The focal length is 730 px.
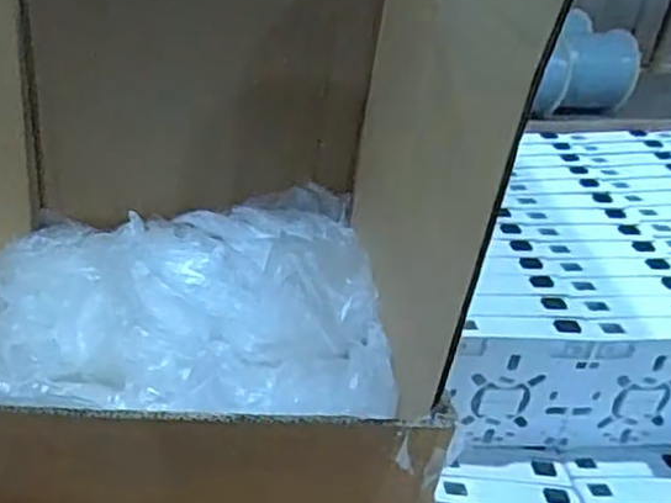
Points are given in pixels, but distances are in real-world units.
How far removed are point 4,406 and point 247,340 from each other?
18.5cm

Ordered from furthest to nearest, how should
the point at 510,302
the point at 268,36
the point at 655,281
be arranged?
1. the point at 268,36
2. the point at 655,281
3. the point at 510,302

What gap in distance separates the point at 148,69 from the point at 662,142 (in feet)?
1.471

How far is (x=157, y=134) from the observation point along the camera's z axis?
60.2 cm

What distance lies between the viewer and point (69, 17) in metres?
0.532

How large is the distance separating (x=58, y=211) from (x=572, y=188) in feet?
1.358

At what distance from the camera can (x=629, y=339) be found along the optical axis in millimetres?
459

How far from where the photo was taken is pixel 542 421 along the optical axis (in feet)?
1.569

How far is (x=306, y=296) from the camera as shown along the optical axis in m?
0.468

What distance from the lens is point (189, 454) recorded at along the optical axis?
1.275 ft

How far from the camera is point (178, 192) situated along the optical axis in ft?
2.048

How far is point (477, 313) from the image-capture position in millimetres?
453

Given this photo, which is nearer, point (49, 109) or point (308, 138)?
point (49, 109)

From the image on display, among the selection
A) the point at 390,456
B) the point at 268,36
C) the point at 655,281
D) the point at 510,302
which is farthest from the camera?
the point at 268,36

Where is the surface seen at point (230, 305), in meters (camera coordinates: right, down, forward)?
(-0.076, 0.037, 0.510)

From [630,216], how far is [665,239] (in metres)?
0.030

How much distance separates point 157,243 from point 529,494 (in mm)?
303

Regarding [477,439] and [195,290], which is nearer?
[477,439]

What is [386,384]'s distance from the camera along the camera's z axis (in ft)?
1.527

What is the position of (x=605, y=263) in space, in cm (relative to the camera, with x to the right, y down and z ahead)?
(16.8, 0.8, 52.4)

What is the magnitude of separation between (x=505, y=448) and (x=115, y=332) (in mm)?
256

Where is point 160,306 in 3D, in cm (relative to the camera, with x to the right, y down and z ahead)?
(-12.4, 3.9, 50.4)

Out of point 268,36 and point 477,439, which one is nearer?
point 477,439
